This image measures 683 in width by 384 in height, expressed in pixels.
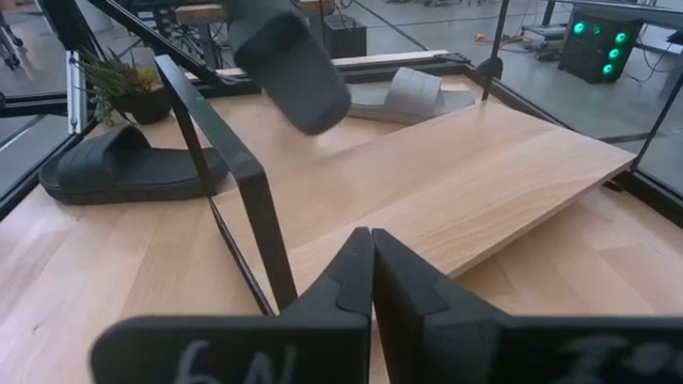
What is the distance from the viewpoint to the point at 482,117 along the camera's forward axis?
44.8 centimetres

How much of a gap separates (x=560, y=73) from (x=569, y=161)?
139.31 inches

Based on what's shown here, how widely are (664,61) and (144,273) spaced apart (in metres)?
3.874

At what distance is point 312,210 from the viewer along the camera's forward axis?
31.2cm

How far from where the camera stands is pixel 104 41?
61.4 cm

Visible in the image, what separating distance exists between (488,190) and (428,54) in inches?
21.95

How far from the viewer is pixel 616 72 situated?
288.0 cm

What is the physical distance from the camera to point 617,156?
0.357 meters

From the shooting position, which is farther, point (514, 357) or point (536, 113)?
point (536, 113)

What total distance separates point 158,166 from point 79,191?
3.45 inches

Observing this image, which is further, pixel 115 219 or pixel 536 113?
pixel 536 113

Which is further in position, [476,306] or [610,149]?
[610,149]

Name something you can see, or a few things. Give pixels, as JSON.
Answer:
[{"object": "black slide", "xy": [290, 65]}]

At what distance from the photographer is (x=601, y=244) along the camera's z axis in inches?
12.52

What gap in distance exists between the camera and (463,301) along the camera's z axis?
6.4cm

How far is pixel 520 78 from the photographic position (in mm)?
3136

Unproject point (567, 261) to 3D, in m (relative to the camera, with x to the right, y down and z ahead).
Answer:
(0.200, 0.062, 0.304)

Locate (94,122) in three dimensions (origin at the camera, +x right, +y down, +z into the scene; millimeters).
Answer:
(-429, -121, 605)
